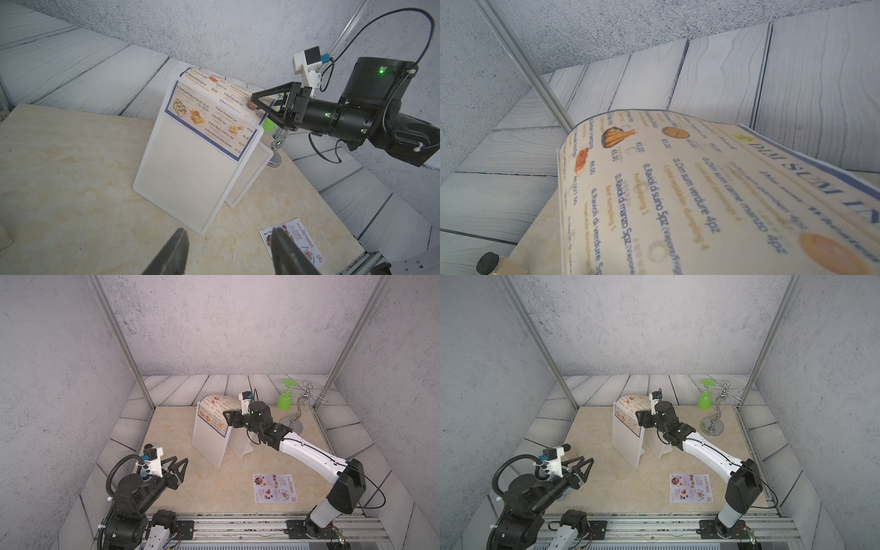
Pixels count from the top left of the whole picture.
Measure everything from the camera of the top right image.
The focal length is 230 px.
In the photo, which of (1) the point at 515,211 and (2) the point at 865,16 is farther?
(1) the point at 515,211

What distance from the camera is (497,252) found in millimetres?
497

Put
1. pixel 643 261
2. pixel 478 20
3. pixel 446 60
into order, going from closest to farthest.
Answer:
pixel 643 261 < pixel 446 60 < pixel 478 20

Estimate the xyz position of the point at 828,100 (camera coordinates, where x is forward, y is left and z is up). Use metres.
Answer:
(0.394, -0.242, 0.047)

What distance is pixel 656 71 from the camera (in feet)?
1.619

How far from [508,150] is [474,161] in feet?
0.269

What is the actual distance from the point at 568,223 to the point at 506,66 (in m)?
0.597

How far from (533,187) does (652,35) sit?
0.487 meters

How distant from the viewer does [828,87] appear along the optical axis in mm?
387

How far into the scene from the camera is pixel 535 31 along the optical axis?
1.757 feet

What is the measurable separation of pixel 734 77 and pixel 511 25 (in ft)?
1.739

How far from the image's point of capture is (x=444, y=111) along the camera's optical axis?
0.440 m

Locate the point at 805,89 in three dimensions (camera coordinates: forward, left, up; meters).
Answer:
(0.400, -0.214, 0.064)

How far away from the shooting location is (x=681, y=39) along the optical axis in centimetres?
44.1

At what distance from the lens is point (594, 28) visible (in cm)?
48.4

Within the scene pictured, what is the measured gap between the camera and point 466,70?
19.01 inches

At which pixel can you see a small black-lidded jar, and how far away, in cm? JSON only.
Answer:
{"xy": [502, 270], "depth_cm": 37.9}

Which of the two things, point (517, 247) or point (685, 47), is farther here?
point (517, 247)
